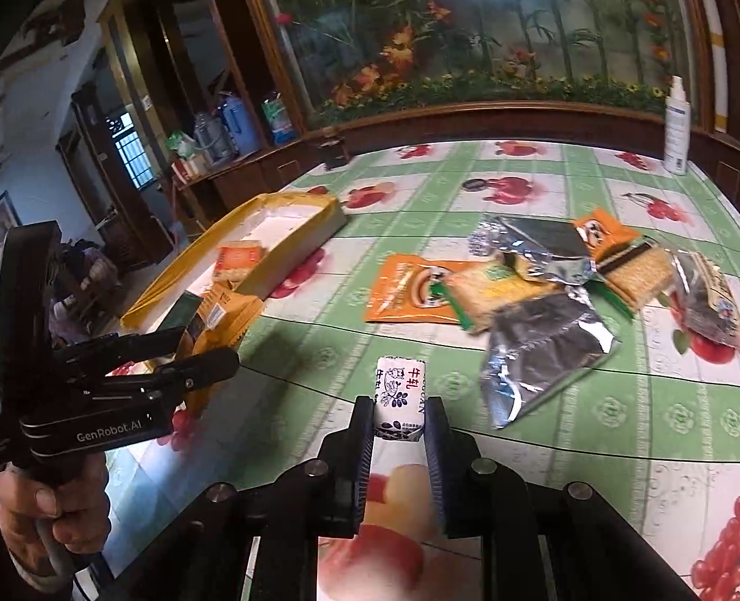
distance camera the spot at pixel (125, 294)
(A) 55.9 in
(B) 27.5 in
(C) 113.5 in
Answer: C
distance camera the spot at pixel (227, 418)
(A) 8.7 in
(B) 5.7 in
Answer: A
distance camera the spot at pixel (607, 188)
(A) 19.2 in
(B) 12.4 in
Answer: B
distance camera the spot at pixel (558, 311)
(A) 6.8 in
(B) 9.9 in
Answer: A
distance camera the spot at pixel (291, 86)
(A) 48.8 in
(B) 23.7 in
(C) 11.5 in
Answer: A
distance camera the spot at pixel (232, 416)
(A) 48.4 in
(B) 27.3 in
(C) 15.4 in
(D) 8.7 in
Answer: D
